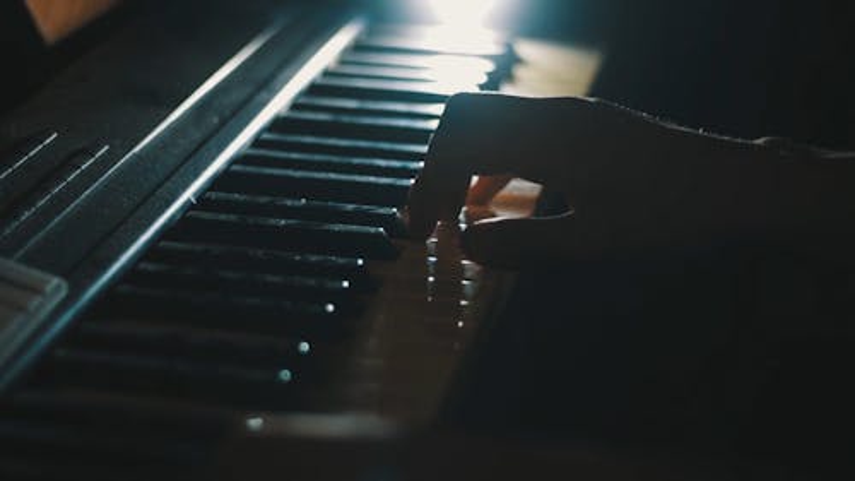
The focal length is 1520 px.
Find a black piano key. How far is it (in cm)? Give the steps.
Location: (168, 379)
Edges: (38, 372), (291, 389)
Size in pixels = √((291 - 38)² + (389 - 372)²) = 254 px
True size ≈ 9.0 cm
Depth = focal length · true size / size in pixels = 1520 · 9.0 / 254 = 53.9 cm
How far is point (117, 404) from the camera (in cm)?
52.6
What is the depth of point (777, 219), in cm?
60.9
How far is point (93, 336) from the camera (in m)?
0.56
